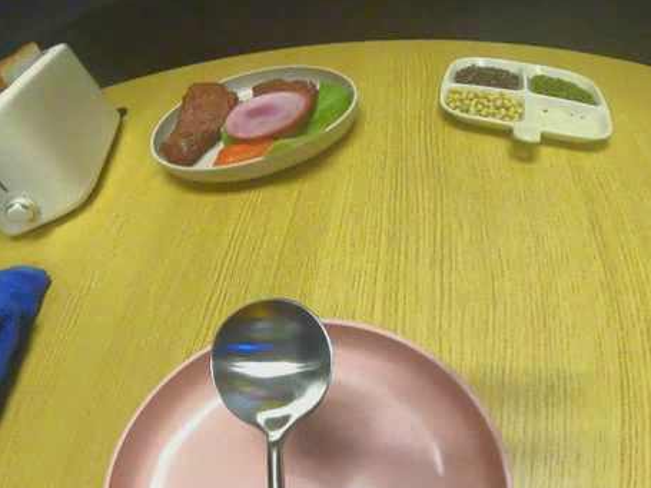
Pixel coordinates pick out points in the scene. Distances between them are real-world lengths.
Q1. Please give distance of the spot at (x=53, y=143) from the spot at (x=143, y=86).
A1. 34.7 centimeters.

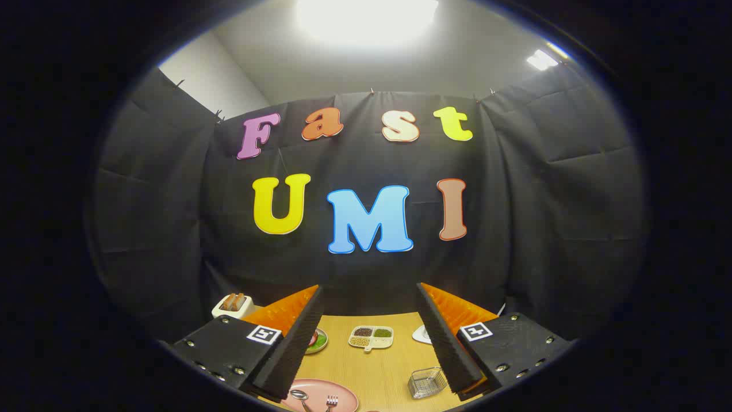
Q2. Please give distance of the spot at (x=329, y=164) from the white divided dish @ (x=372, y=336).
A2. 81.9 centimeters.

